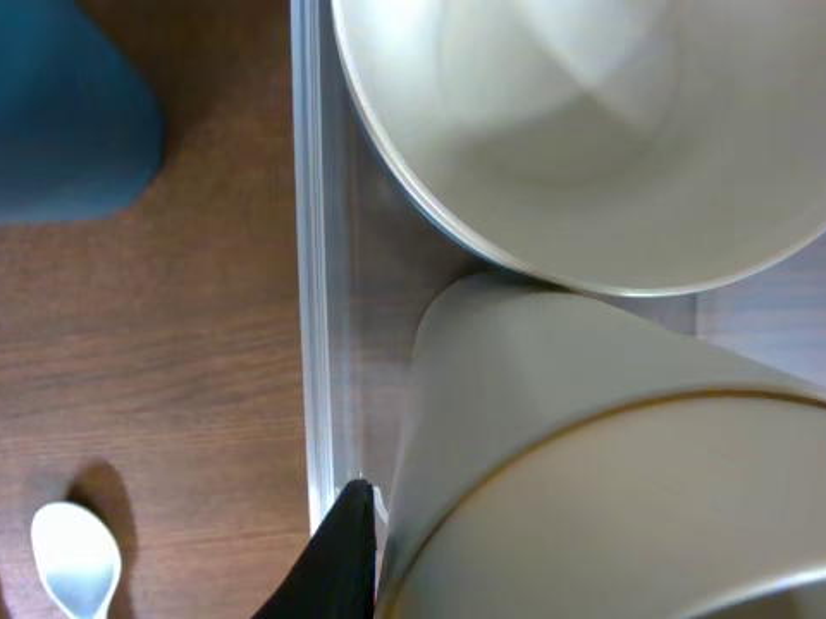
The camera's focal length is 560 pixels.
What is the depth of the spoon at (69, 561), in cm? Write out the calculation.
True size ~ 3.3 cm
Edges: (38, 567), (119, 553)
Size in the image = sqrt((119 - 38)**2 + (567 - 553)**2) = 82 px
Distance = focal length * true size / size in the image = 560 * 3.3 / 82 = 22.5 cm
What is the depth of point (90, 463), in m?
0.238
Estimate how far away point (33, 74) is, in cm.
12.7
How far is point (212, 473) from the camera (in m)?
0.243
